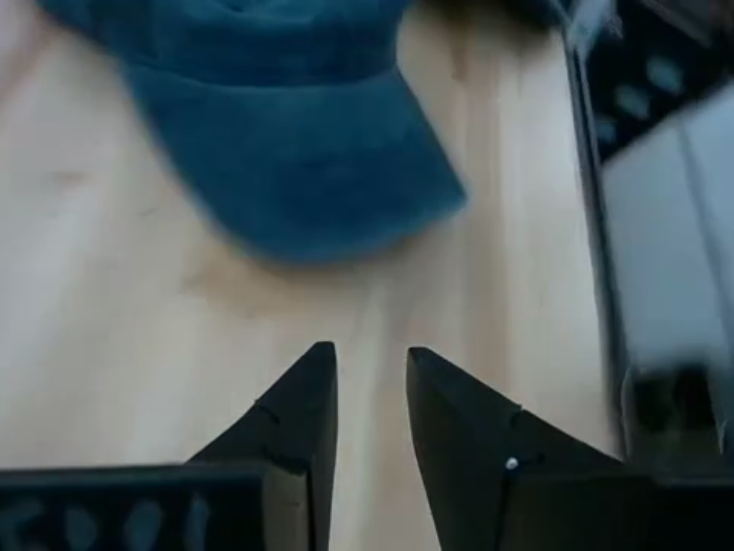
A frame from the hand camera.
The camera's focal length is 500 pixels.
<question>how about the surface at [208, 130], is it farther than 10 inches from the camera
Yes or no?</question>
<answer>No</answer>
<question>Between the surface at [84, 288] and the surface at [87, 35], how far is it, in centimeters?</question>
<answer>Roughly 12.5 centimeters in a straight line.</answer>
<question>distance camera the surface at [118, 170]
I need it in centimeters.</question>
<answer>20.0 centimeters, roughly.</answer>
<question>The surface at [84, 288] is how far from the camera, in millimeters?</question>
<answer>175 millimeters or so.</answer>
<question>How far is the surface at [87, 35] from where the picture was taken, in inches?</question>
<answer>Approximately 8.6 inches.</answer>
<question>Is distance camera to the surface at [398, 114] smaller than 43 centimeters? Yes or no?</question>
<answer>Yes</answer>
